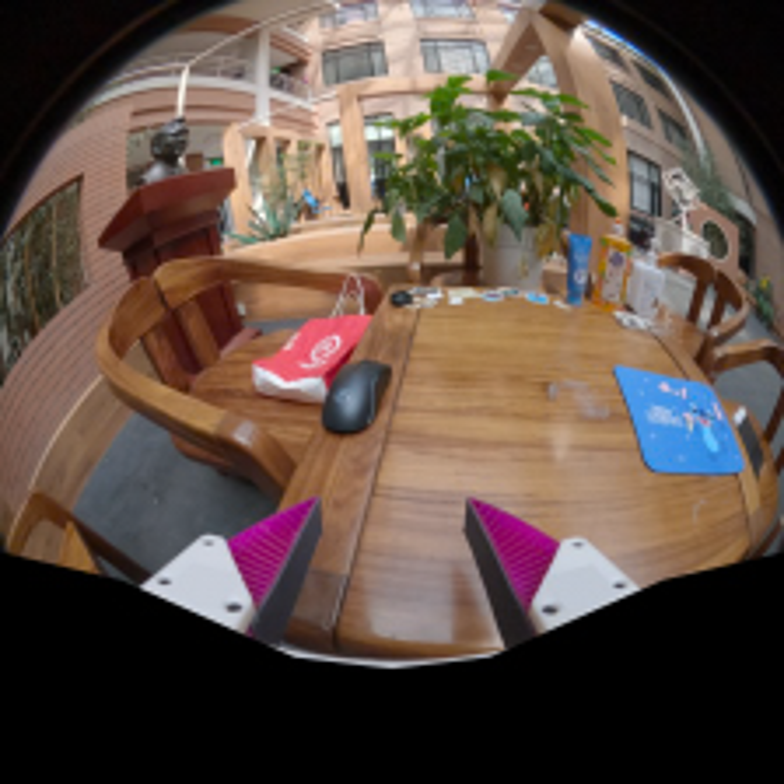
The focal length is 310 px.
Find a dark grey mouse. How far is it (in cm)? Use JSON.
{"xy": [355, 393], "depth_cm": 34.0}
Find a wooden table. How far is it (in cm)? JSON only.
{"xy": [491, 439], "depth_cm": 30.8}
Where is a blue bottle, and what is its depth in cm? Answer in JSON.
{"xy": [579, 264], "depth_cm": 51.6}
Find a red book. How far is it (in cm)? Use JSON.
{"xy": [313, 351], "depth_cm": 74.5}
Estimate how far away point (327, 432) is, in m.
0.335
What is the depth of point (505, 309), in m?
0.555
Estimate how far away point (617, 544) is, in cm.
18.7
